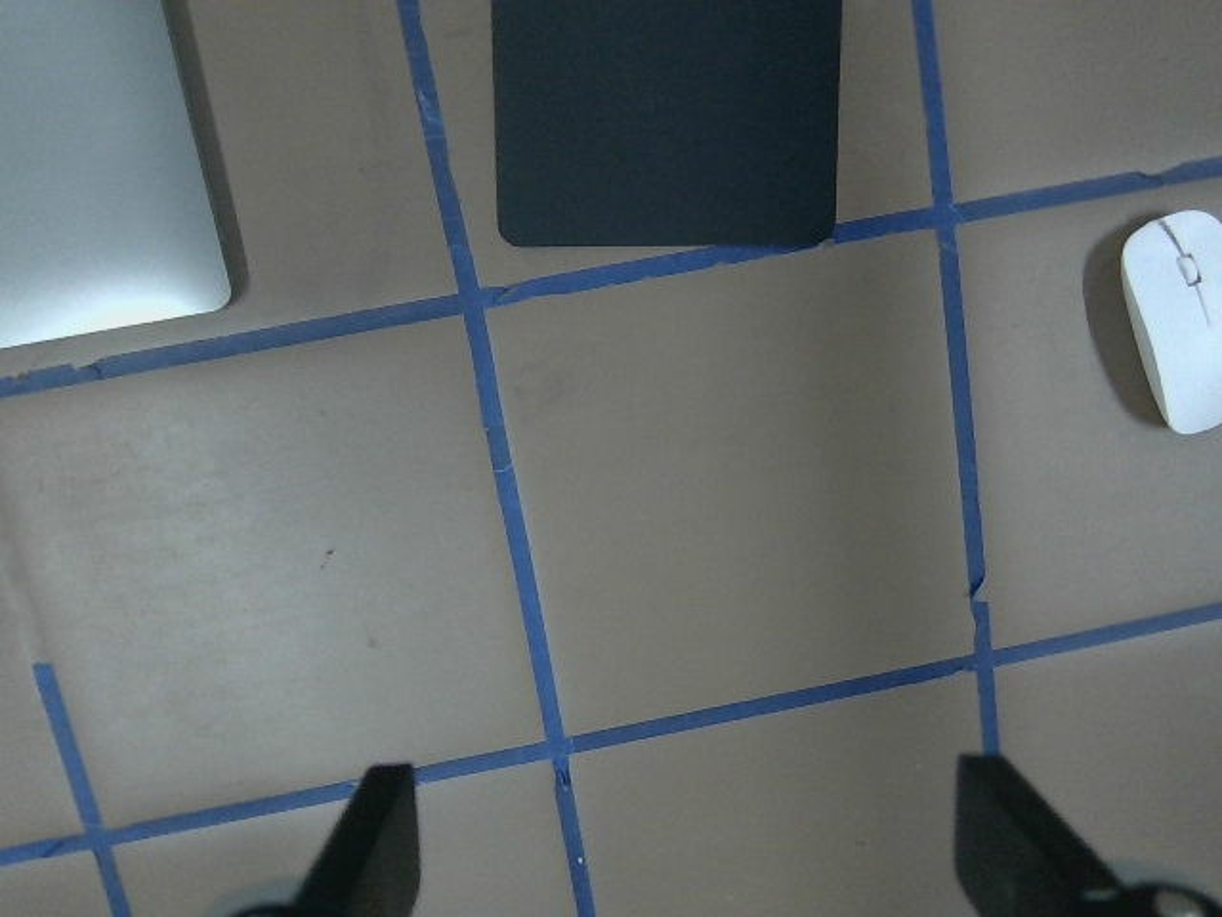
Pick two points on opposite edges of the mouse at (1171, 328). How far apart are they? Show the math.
Real span ~ 10.8 cm
Edge pixels: (1171, 214), (1171, 428)
Span in the image = 428 - 214 = 214 px
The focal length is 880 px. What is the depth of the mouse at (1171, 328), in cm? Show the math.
Depth = focal length * real span / span in the image = 880 * 10.8 / 214 = 44.4 cm
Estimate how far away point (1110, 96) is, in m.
0.437
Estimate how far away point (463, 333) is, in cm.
43.2
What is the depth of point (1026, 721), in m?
0.499
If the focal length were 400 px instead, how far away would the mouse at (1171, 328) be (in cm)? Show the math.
Depth = focal length * real span / span in the image = 400 * 10.8 / 214 = 20.2 cm
